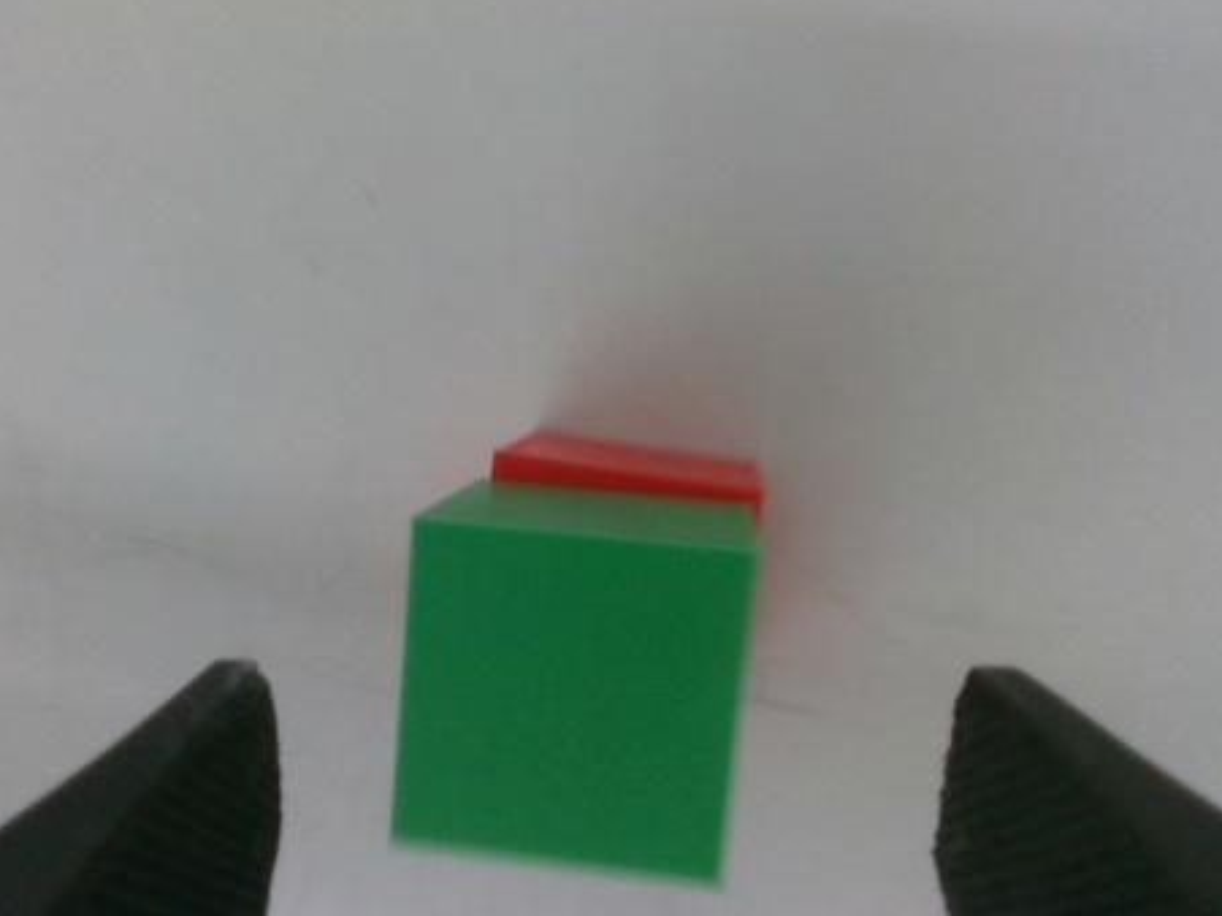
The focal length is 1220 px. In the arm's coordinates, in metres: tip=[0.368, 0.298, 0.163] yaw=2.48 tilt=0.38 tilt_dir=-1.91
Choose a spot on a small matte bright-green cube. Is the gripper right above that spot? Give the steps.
Small matte bright-green cube: pixel (578, 586)
Going straight down, the gripper lands at: (622, 679)
Error right in the picture ≈ -0.006 m
Error up in the picture ≈ 0.012 m
Picture right, in the arm's axes = (cos(yaw), sin(yaw)) = (cos(2.48), sin(2.48)) = (-0.789, 0.614)
Picture up, in the arm's axes = (-sin(yaw), cos(yaw)) = (-0.614, -0.789)
Move = error right × picture right + error up × picture up = -0.006 × (-0.789, 0.614) + 0.012 × (-0.614, -0.789) = (-0.003, -0.013) m
New position = tip + move = (0.368, 0.298) + (-0.003, -0.013) = (0.365, 0.285) m
Distance to move = √((-0.003)² + (-0.013)²) = 0.013 m
Lined up (within 0.02 m)? 0.013 < 0.02, so yes
